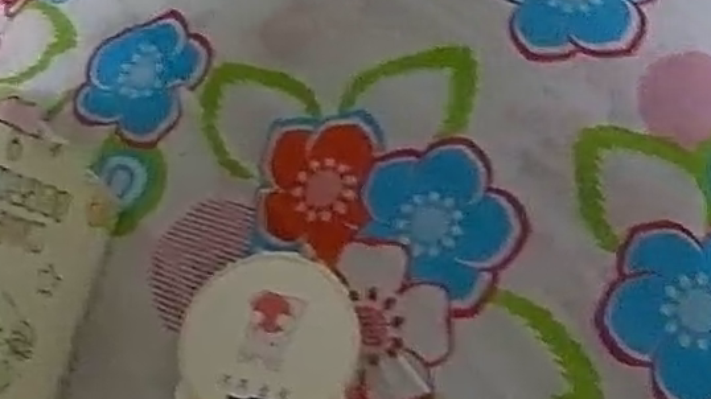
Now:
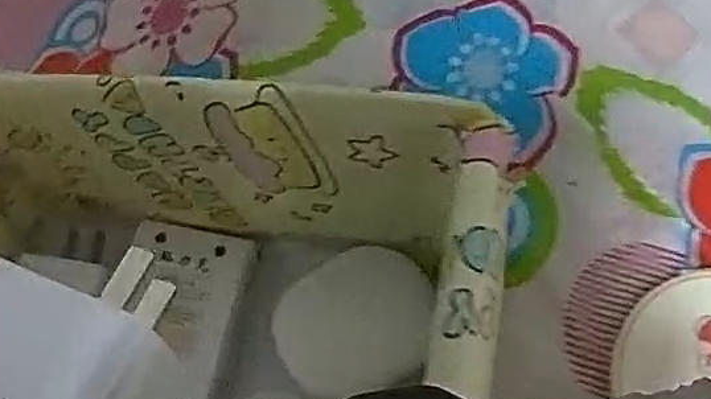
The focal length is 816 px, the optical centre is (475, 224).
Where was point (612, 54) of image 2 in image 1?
[243, 52]
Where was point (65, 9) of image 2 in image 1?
out of view
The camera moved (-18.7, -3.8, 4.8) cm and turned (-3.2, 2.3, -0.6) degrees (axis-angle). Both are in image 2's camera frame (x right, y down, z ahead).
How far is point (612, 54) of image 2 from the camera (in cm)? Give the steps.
In image 1: (243, 52)
Lens distortion: too large to triangulate
Depth ≈ 32.9 cm
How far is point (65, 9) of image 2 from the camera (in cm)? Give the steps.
In image 1: out of view, so can't triangulate
Depth ≈ 35.2 cm
